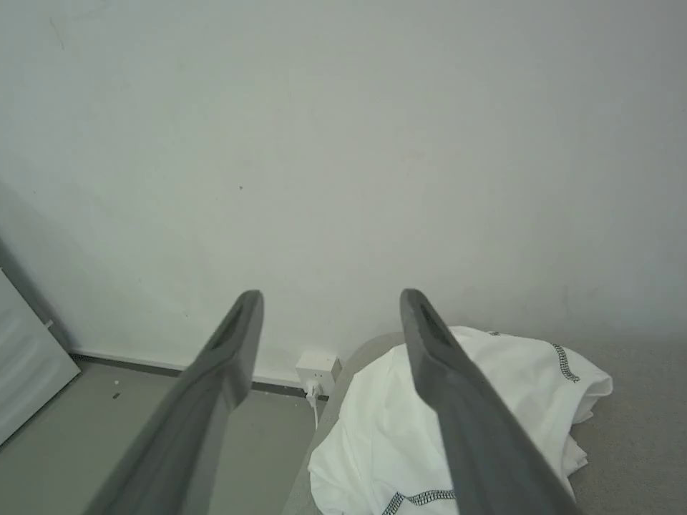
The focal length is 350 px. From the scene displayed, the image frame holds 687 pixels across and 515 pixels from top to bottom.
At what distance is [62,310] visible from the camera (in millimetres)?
1135

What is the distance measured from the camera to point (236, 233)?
0.69 m

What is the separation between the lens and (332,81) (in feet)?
1.56

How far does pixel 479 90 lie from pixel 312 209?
1.013 ft

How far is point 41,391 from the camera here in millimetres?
1062

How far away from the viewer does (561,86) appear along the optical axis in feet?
1.29

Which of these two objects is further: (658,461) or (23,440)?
(23,440)

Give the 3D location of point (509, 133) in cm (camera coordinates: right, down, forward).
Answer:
(21.0, -15.7, 43.8)

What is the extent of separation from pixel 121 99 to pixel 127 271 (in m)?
0.45

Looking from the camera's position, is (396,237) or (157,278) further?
(157,278)

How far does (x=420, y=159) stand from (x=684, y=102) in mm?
297

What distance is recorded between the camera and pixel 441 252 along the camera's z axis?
0.56 metres

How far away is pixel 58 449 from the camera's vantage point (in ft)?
3.06

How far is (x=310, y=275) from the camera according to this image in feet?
2.25

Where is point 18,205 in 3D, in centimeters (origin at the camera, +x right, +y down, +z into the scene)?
(-84.3, -13.4, 88.3)

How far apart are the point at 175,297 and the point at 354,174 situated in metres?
0.59

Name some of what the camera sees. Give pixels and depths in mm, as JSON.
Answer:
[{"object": "wall socket", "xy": [316, 371], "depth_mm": 793}]

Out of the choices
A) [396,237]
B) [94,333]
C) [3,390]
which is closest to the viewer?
[396,237]
